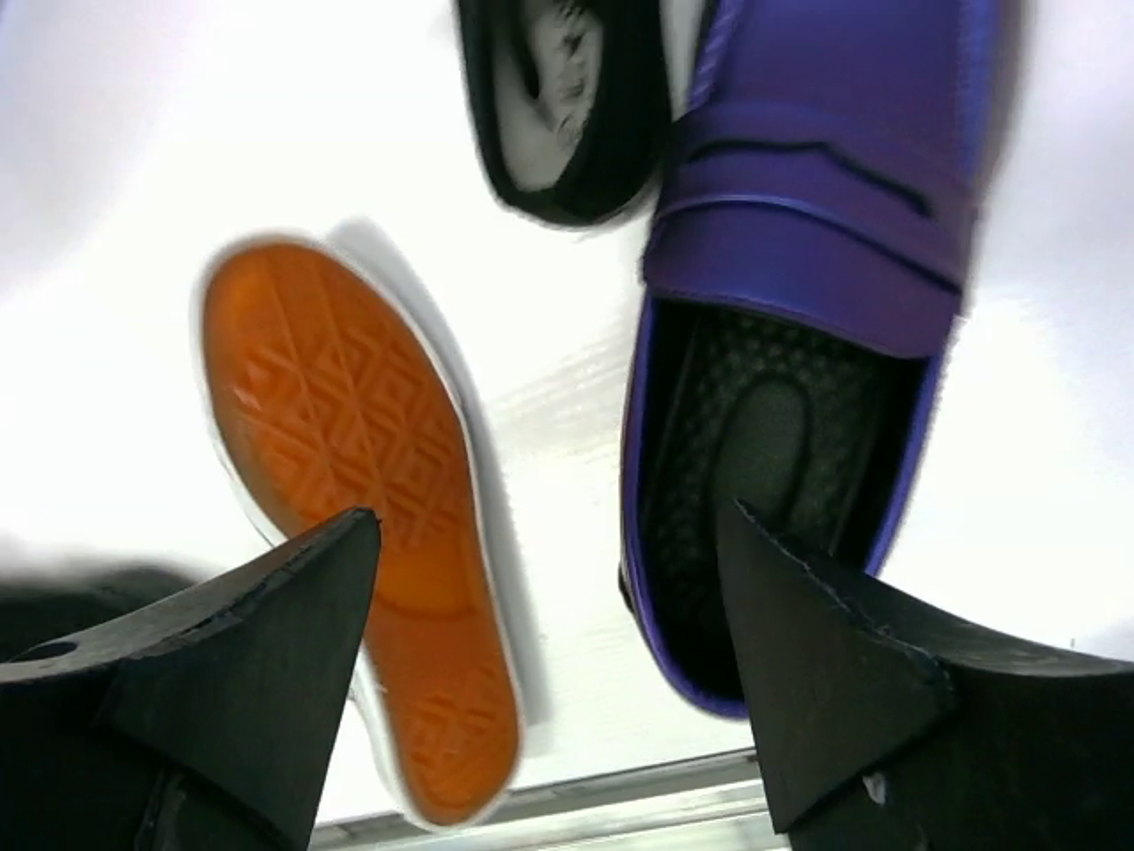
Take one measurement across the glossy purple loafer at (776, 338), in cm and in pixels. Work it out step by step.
Actual size: about 8.2 cm
Edge pixels: (642, 311), (940, 373)
Size in the image = sqrt((940 - 642)^2 + (373 - 311)^2) = 304 px
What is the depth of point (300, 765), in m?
0.106
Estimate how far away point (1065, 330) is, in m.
0.240
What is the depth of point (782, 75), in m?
0.178
